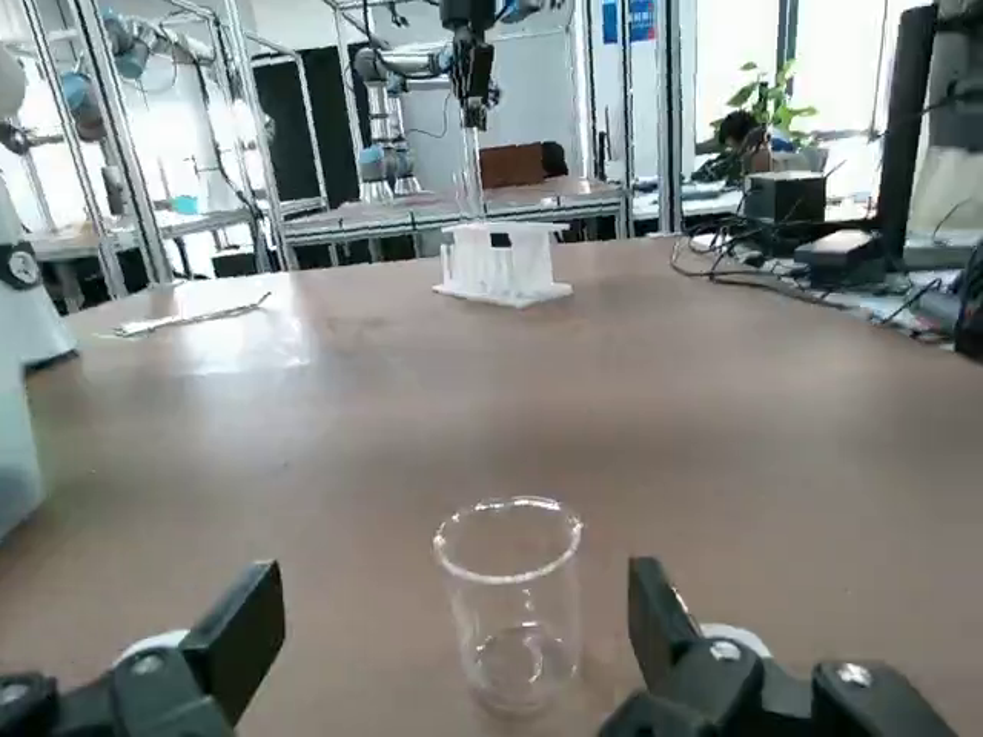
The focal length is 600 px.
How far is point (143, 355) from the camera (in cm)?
73.9
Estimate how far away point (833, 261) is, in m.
0.75
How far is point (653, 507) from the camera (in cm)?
31.1
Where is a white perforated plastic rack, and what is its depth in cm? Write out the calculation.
Pixel: (510, 272)
Edge pixels: (502, 304), (505, 221)
Size in the image = √((505 − 502)² + (304 − 221)²) = 83 px
Real size ≈ 11.3 cm
Distance = focal length × real size / size in the image = 600 × 11.3 / 83 = 81.7 cm
